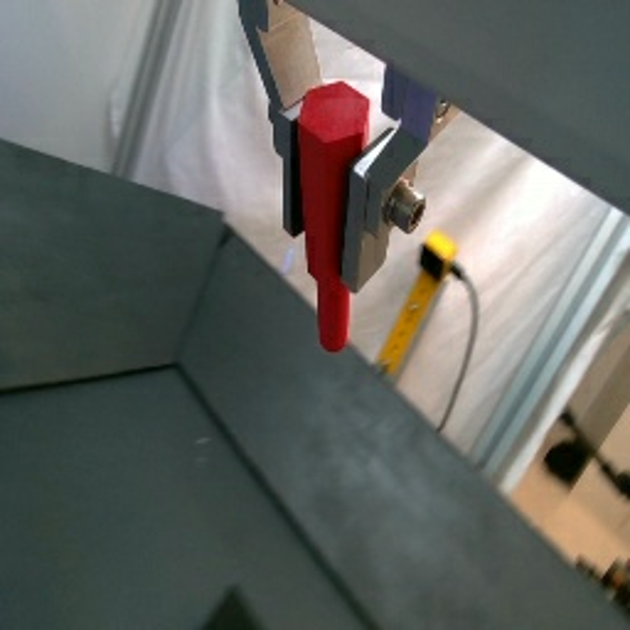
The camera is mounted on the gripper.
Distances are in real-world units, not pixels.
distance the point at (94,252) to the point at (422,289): 45.9 centimeters
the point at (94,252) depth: 49.1 centimeters
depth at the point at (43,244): 44.0 centimeters
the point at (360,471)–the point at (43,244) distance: 43.9 centimeters
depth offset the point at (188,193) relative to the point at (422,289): 20.9 centimeters
